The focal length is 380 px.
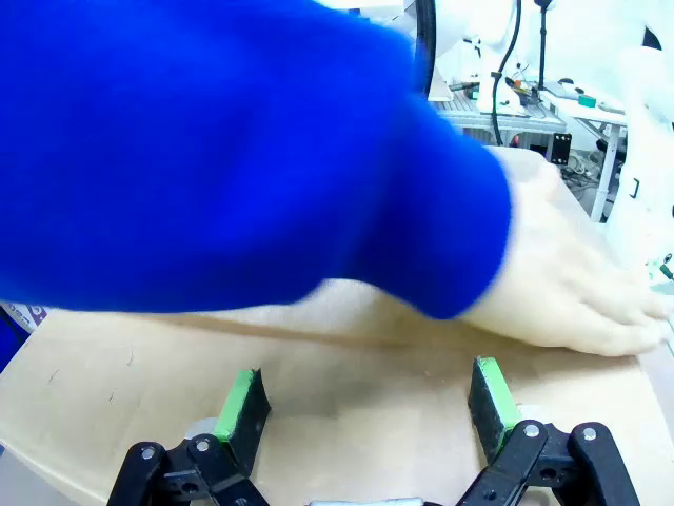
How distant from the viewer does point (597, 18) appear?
231.3 centimetres

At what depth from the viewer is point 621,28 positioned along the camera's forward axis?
7.530ft

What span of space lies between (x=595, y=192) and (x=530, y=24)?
4.233 ft

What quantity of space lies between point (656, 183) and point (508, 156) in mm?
282

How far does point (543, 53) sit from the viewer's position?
5.339 feet

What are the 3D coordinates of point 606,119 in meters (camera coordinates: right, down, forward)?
(1.203, -0.621, 1.332)

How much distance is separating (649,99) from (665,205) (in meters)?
0.17

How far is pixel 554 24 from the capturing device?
2451 millimetres

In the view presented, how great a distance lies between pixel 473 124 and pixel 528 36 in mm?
1482

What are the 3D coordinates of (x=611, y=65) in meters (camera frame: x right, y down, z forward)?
(2.504, -1.758, 2.525)

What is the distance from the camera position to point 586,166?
2.67 meters

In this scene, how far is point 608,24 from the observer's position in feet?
7.59

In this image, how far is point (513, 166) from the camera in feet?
1.99

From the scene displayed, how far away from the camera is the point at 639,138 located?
1.489 ft

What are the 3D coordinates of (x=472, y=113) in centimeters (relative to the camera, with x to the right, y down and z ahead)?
(56.6, -60.7, 145.6)

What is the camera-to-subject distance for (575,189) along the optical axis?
234.7 centimetres
